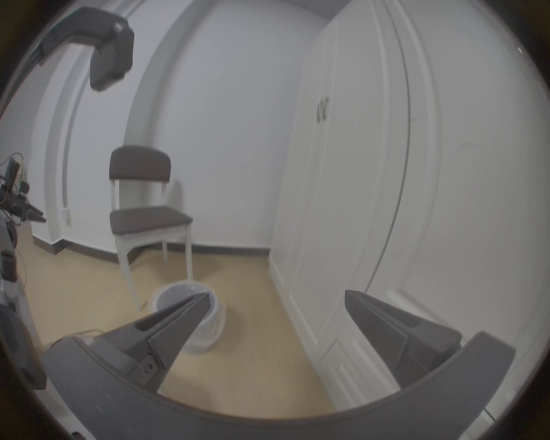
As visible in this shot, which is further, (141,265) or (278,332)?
(141,265)

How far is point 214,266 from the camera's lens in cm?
106.5

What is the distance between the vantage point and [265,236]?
51.12 inches

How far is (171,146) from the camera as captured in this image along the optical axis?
2.915ft

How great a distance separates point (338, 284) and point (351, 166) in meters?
0.364

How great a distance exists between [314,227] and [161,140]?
3.963 feet

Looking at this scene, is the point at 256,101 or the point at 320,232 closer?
the point at 320,232

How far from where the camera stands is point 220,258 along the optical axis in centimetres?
118.4

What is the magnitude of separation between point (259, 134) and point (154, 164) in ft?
2.506

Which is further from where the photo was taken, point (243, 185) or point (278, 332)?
point (243, 185)

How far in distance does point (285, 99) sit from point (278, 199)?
84.4cm

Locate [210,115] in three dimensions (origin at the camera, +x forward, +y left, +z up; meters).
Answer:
(0.902, 0.474, 0.778)

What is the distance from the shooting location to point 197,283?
0.536m

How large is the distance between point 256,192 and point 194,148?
582 mm

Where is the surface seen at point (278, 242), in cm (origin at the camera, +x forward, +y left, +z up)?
(95.9, -2.2, -14.2)

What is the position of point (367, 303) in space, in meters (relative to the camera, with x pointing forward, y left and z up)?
(0.068, -0.051, -0.046)

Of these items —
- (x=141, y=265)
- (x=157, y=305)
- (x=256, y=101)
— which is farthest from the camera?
(x=256, y=101)

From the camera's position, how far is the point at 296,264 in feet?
2.275

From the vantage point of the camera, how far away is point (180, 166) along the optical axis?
0.952 meters

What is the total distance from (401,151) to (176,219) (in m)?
0.857

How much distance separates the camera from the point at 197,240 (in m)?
1.142

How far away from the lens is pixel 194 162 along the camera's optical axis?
972 mm

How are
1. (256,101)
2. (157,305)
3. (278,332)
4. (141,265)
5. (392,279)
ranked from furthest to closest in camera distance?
(256,101)
(141,265)
(278,332)
(157,305)
(392,279)
